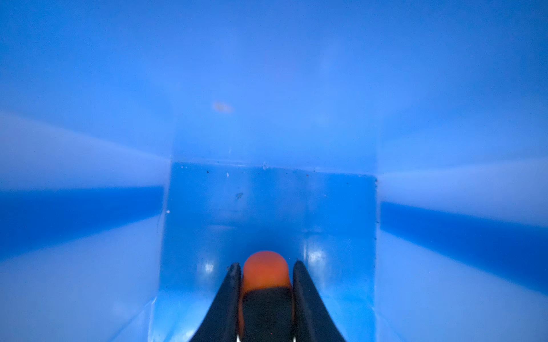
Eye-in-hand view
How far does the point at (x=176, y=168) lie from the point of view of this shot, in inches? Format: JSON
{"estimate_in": 4.6}
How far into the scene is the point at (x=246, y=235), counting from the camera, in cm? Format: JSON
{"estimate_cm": 11.5}
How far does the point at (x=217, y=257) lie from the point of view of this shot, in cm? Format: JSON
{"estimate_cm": 11.5}
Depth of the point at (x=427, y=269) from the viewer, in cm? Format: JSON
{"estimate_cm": 8.2}
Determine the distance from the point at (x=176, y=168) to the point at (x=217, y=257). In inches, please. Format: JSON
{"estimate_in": 2.2}
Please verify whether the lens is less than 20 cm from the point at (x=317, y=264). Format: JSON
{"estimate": true}
